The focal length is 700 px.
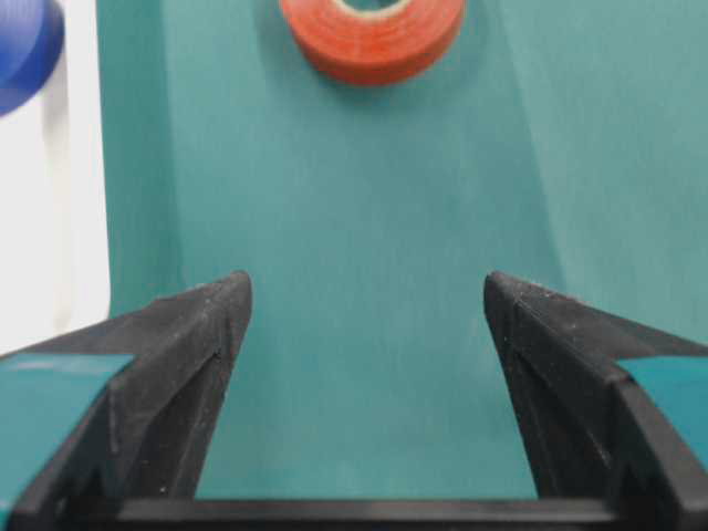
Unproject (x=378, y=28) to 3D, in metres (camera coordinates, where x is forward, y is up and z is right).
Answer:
(0.267, 0.088, 0.014)

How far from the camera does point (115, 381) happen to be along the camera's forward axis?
9.6cm

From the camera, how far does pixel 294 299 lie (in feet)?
0.87

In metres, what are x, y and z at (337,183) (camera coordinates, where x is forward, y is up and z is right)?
(0.274, 0.030, -0.002)

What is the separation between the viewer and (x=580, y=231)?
0.26 metres

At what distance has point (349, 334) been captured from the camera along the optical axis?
260mm

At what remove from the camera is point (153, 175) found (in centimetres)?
28.1

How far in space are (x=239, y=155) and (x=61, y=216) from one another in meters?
0.08

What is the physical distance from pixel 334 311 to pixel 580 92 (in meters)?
0.13

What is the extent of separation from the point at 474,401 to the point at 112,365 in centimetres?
17.4

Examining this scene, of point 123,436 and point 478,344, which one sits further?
point 478,344

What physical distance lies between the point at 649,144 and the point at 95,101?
205 mm

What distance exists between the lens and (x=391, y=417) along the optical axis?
0.831 ft

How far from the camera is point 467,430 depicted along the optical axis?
0.25m

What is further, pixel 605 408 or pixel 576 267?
pixel 576 267

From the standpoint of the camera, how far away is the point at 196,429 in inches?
5.25

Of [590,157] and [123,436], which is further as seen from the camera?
[590,157]

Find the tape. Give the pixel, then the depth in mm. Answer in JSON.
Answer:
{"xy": [374, 39], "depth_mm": 267}
